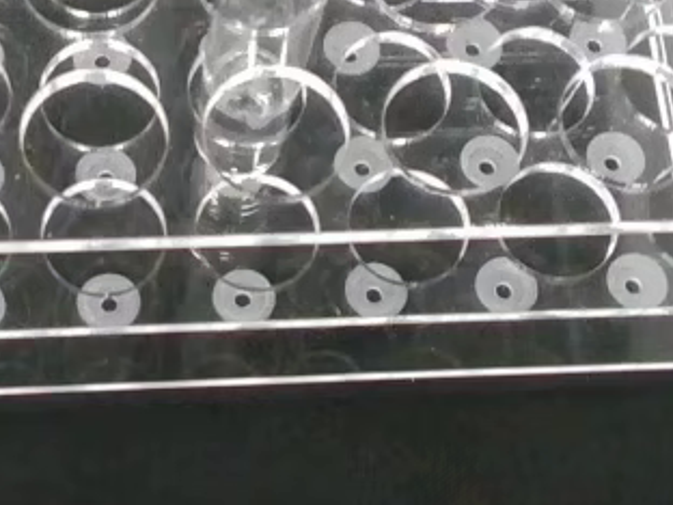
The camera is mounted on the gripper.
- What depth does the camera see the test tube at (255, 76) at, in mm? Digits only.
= 184
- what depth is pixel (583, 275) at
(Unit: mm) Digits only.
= 244
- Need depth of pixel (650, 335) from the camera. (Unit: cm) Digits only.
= 24.7
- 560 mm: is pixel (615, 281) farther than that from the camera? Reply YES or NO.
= NO
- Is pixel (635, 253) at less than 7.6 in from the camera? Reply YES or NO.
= NO
